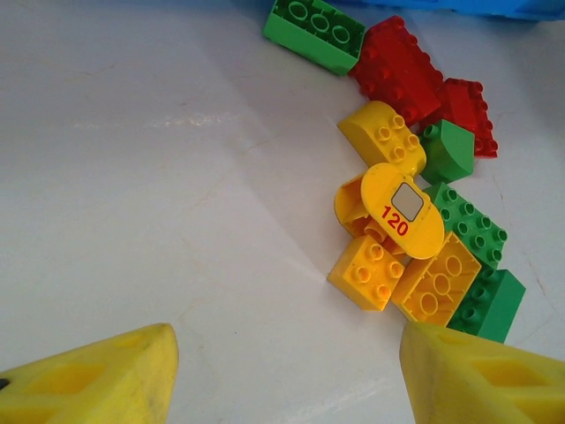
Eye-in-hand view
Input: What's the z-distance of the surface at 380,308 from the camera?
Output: 7.6 in
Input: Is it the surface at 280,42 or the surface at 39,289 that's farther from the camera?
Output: the surface at 280,42
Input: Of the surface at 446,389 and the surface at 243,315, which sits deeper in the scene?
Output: the surface at 243,315
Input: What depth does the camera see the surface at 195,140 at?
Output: 7.8 in
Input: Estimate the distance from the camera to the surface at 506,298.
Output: 8.4 in
